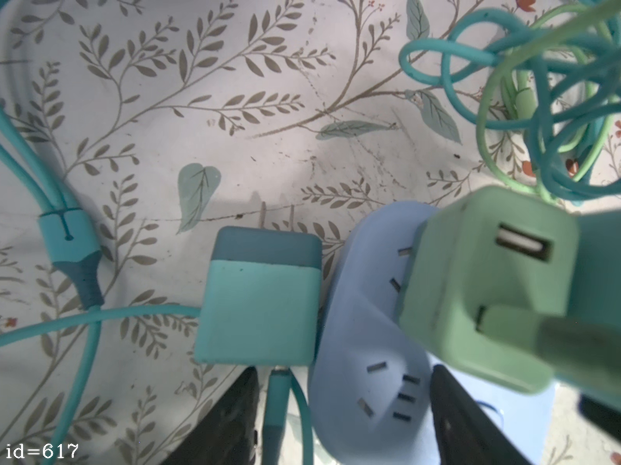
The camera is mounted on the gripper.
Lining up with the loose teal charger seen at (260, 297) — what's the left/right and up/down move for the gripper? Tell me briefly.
1.1 in left and 1.0 in up should do it.

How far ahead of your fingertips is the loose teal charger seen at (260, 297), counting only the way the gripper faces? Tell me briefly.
I'd say 0.5 in.

